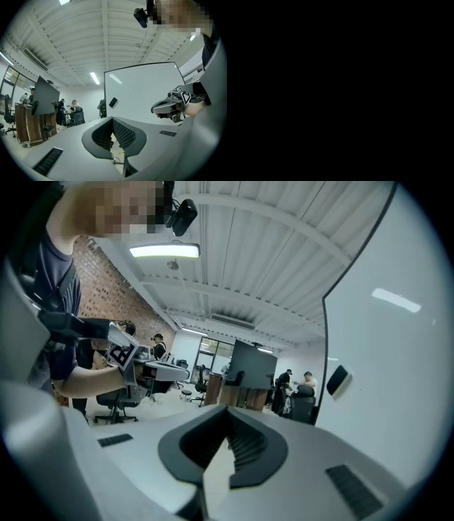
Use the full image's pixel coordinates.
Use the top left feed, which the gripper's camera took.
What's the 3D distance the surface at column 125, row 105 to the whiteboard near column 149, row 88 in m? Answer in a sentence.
The Euclidean distance from the surface at column 125, row 105 to the whiteboard near column 149, row 88 measures 0.34 meters.

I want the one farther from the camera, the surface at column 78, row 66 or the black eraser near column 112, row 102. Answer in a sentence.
When the surface at column 78, row 66 and the black eraser near column 112, row 102 are compared by camera distance, the farther is the surface at column 78, row 66.

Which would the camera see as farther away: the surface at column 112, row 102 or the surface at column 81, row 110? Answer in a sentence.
Measured from the camera, the farther of the surface at column 112, row 102 and the surface at column 81, row 110 is the surface at column 81, row 110.

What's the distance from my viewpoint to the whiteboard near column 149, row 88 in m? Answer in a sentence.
From the lens, the whiteboard near column 149, row 88 is about 0.55 meters away.

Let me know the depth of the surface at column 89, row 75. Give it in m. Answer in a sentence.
Judging by eye, the surface at column 89, row 75 is 2.89 meters from the camera.

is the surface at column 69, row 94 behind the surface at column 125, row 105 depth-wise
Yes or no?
Yes.

